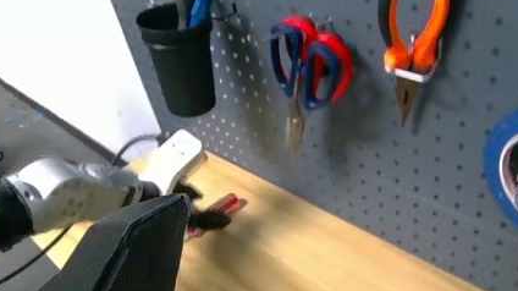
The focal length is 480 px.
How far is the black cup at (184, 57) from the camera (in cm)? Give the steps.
Real size ~ 6.4 cm
Edge pixels: (155, 68), (209, 49)
Apparent size = sqrt((209 - 155)**2 + (68 - 49)**2) = 57 px
Distance from the camera = focal length * real size / apparent size = 480 * 6.4 / 57 = 53.9 cm
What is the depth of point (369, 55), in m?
0.440
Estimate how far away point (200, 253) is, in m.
0.644
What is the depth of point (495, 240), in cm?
47.7
